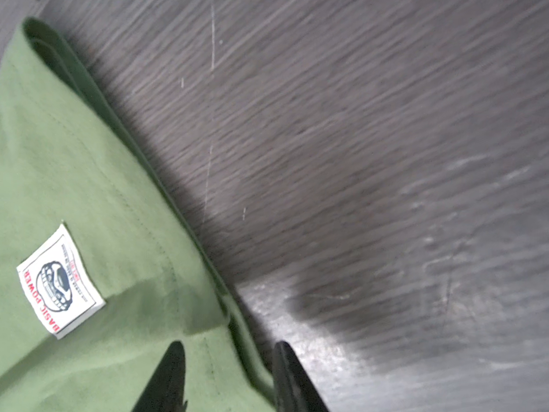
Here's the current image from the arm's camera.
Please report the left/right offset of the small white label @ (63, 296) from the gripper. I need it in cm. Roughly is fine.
left: 8 cm

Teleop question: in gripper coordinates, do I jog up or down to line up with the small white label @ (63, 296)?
down

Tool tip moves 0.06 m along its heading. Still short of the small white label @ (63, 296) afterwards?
no

